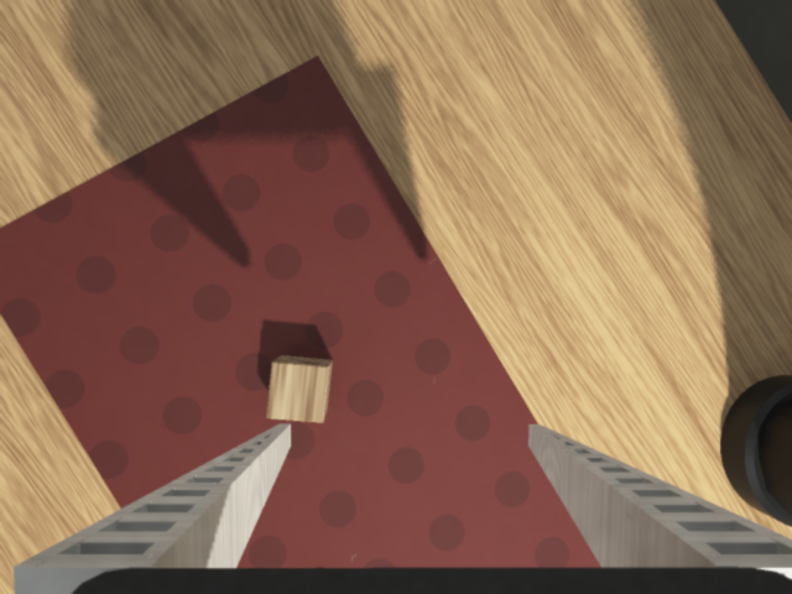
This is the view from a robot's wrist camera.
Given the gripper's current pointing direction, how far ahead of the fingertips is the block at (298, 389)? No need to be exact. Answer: 7cm
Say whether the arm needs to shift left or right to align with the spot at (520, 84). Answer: right
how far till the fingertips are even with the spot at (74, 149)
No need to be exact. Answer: 10cm
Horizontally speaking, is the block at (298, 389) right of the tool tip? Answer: nope
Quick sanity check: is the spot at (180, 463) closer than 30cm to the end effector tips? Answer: yep
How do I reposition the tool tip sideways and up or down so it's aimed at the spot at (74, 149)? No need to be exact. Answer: left by 19cm and up by 13cm
